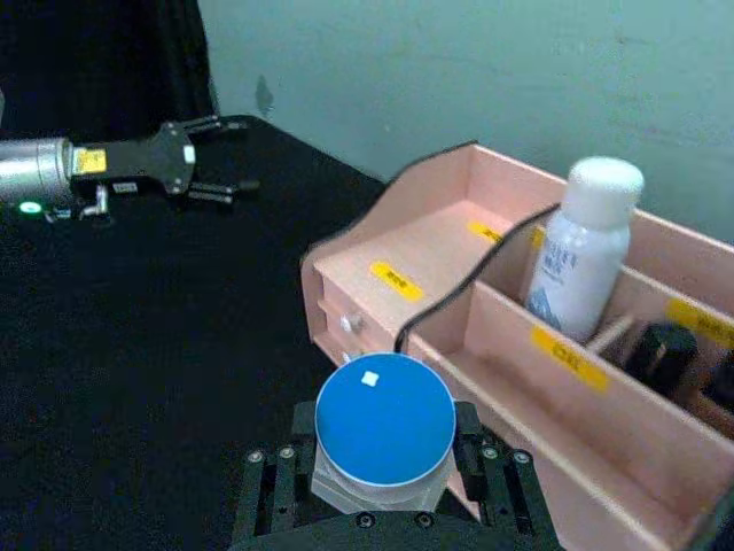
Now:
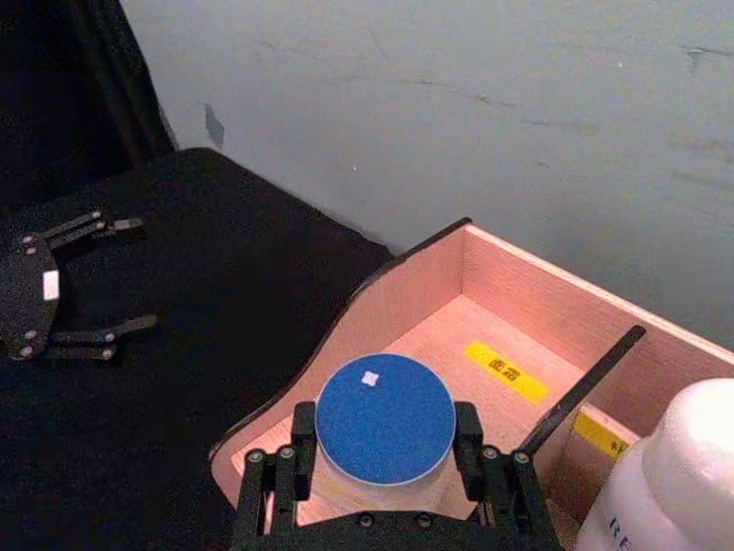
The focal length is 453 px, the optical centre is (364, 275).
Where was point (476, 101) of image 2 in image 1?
[487, 71]
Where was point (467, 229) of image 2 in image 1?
[474, 146]
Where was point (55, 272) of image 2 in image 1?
[192, 147]
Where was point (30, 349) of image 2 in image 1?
[178, 189]
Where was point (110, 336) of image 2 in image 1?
[229, 191]
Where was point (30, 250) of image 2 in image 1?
[173, 132]
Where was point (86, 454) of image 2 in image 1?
[179, 299]
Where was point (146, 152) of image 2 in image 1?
[194, 116]
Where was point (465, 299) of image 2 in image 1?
[468, 201]
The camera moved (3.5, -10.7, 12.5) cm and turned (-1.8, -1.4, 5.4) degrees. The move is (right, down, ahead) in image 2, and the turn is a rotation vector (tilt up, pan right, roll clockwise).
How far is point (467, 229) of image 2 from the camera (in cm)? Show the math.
Match in image 1: (474, 146)
Lens distortion: small
Without the rotation = (474, 146) rotated by (1.8, 1.4, -5.4) degrees = (473, 119)
Parallax in y = 119 - 229 = -110 px
Pixels from centre = 119 - 275 = -156 px
Depth = (focal length · move down - pixels from centre · move ahead) / parallax = (453 · (-10.7) - (-156) · 12.5) / (-110) = (-4847.1 - (-1950)) / (-110) = -2897.1 / (-110) = 26.3 cm
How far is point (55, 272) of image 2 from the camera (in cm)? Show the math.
Match in image 1: (192, 147)
Lens distortion: small
Without the rotation = (192, 147) rotated by (1.8, 1.4, -5.4) degrees = (191, 149)
Parallax in x = 191 - 55 = 136 px
Pixels from centre = 191 - 364 = -173 px
Depth = (focal length · move right - pixels from centre · move ahead) / parallax = (453 · 3.5 - (-173) · 12.5) / 136 = (1585.5 - (-2162.5)) / 136 = 3748 / 136 = 27.6 cm
